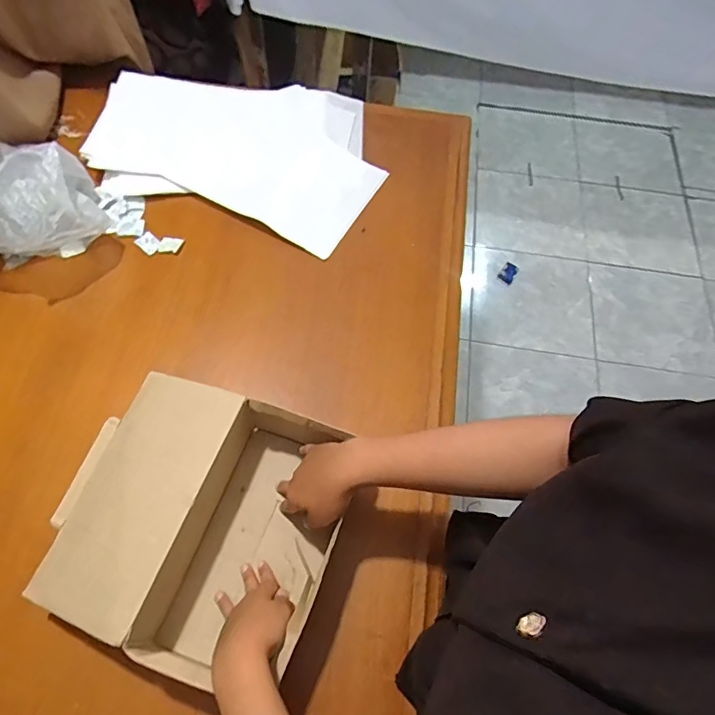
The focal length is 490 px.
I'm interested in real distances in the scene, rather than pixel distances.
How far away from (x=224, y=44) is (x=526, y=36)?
0.944m

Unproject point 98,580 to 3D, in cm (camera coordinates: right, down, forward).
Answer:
(-24.9, 21.4, 44.5)

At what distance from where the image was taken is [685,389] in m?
1.495

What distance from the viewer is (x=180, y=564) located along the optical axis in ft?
1.778

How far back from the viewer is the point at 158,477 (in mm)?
496

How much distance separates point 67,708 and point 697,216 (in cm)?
204.9

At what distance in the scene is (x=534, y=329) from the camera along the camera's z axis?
1.586m

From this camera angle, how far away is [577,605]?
239 mm

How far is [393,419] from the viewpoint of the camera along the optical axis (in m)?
0.635

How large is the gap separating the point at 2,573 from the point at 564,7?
1.215 m

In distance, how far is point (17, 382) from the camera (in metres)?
0.629

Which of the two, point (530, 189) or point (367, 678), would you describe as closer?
point (367, 678)

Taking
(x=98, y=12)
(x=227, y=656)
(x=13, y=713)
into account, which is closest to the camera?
(x=227, y=656)

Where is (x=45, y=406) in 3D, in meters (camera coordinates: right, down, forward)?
(-0.408, 0.065, 0.618)

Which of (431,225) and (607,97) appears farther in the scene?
(607,97)

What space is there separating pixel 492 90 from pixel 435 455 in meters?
1.923

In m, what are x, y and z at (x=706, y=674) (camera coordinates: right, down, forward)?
(0.129, 0.118, 0.181)

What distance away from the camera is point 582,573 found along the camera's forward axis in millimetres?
248

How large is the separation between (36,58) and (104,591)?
870mm

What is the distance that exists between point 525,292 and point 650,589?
1503mm

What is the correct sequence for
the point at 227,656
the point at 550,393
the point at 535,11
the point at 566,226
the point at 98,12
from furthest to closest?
1. the point at 566,226
2. the point at 550,393
3. the point at 535,11
4. the point at 98,12
5. the point at 227,656

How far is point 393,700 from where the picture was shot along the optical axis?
1.580 ft

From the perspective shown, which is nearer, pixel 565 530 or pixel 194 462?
pixel 565 530
